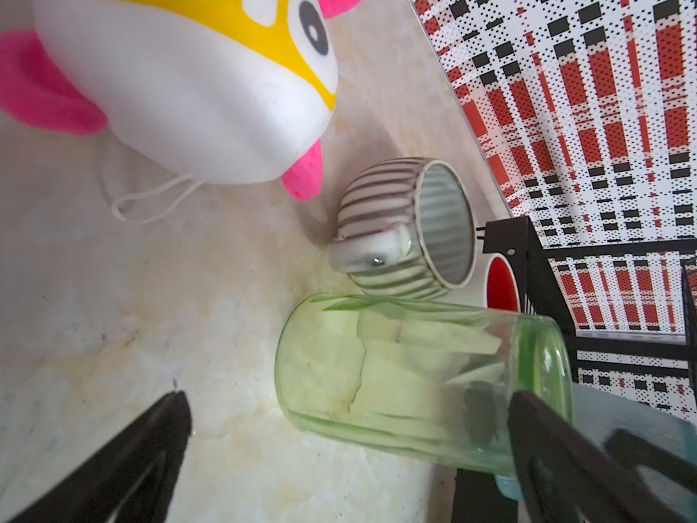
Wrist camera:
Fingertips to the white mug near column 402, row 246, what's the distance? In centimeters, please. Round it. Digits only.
11
